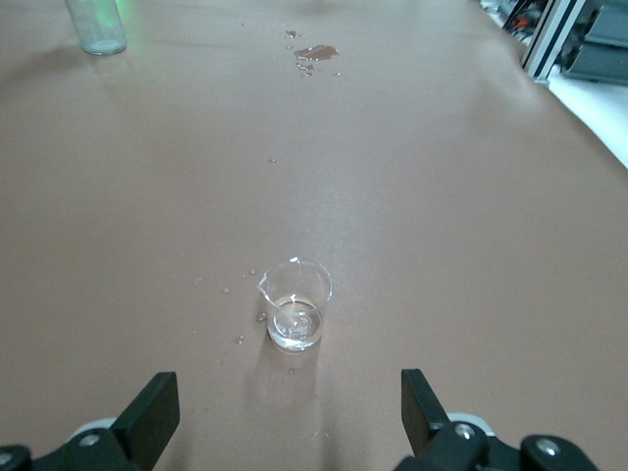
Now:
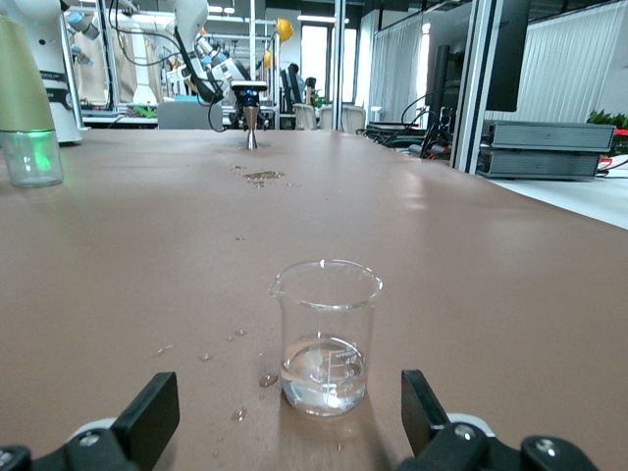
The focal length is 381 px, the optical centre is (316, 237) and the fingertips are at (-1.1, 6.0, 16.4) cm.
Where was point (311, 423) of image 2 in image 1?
[279, 353]
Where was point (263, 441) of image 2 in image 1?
[249, 359]
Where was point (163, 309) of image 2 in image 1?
[202, 239]
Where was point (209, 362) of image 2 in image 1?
[227, 295]
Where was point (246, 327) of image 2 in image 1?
[258, 267]
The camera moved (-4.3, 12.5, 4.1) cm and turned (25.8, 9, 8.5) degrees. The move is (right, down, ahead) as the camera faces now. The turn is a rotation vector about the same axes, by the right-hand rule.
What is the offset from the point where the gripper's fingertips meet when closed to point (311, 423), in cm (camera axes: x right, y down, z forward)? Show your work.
Same point in image 1: (279, 353)
Lens distortion: small
Corrected for the turn = (279, 353) rotated by (-25.8, -9, -8.5) degrees = (234, 609)
Shift in y = 609 − 423 = 186 px
Pixels from centre = 609 − 237 = 372 px
Depth = (focal length × move down − pixels from centre × move ahead) ÷ shift = (381 × 12.5 − 372 × 4.1) ÷ 186 = (4762.5 − 1525.2) ÷ 186 = 3237.3 ÷ 186 = 17.4 cm
Right of the camera = (x − centre x) × depth ÷ focal length = (311 − 316) × 17.4 ÷ 381 = -0.2 cm
Down from the camera = (y − centre y) × depth ÷ focal length = (423 − 237) × 17.4 ÷ 381 = 8.5 cm
Offset = (right, down, depth) − fingertips = (-0.2, 8.5, 17.4) − (-1.1, 6.0, 16.4) = (0.9, 2.5, 1.0) cm
Between the fingers? no
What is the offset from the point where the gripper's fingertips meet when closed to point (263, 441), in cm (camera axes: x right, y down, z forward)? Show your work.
Same point in image 1: (249, 359)
Lens distortion: small
Corrected for the turn = (249, 359) rotated by (-25.8, -9, -8.5) degrees = (193, 631)
Shift in y = 631 − 441 = 190 px
Pixels from centre = 631 − 237 = 394 px
Depth = (focal length × move down − pixels from centre × move ahead) ÷ shift = (381 × 12.5 − 394 × 4.1) ÷ 190 = (4762.5 − 1615.4) ÷ 190 = 3147.1 ÷ 190 = 16.6 cm
Right of the camera = (x − centre x) × depth ÷ focal length = (263 − 316) × 16.6 ÷ 381 = -2.3 cm
Down from the camera = (y − centre y) × depth ÷ focal length = (441 − 237) × 16.6 ÷ 381 = 8.9 cm
Offset = (right, down, depth) − fingertips = (-2.3, 8.9, 16.6) − (-1.1, 6.0, 16.4) = (-1.2, 2.9, 0.2) cm
Between the fingers? no
